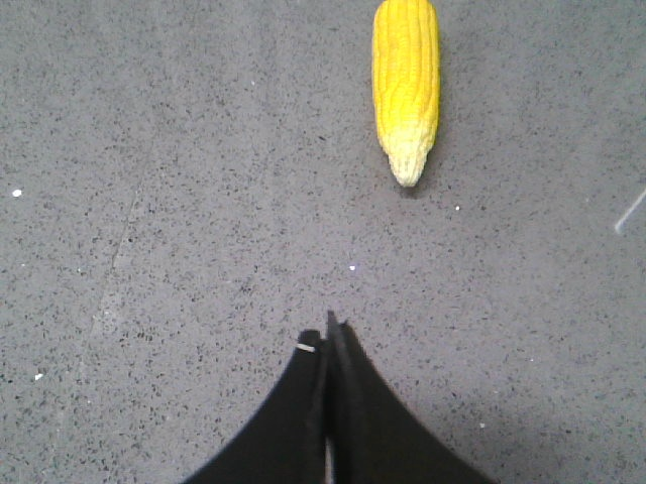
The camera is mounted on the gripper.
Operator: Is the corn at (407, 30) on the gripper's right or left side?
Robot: Right, as far as I can tell.
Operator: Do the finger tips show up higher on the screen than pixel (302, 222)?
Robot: No.
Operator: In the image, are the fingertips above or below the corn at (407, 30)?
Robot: In the image, the fingertips are below the corn at (407, 30).
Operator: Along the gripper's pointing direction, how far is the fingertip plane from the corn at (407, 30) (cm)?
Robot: 30.2 centimetres more.
